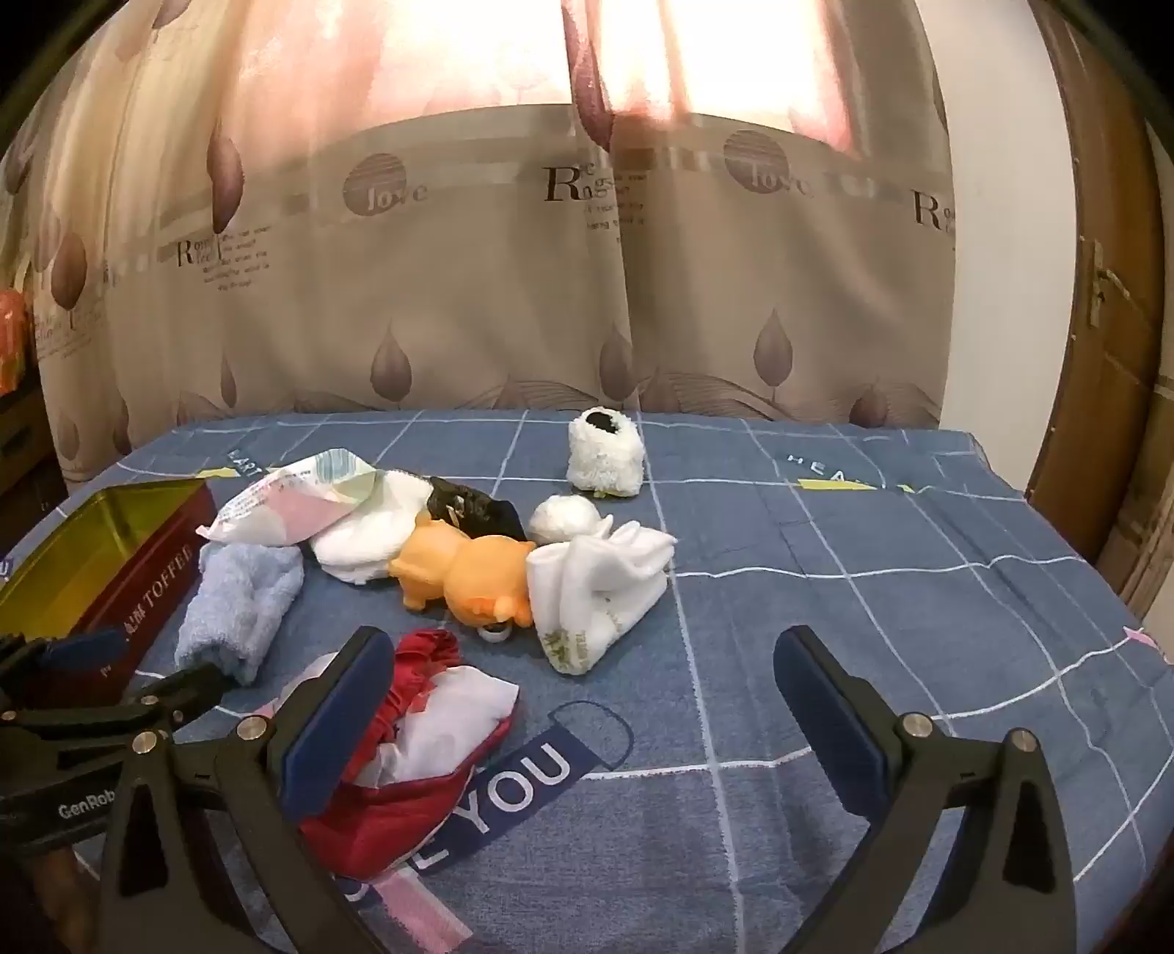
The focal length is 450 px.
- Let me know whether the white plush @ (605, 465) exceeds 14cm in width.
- No
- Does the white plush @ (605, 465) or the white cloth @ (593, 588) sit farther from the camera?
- The white plush
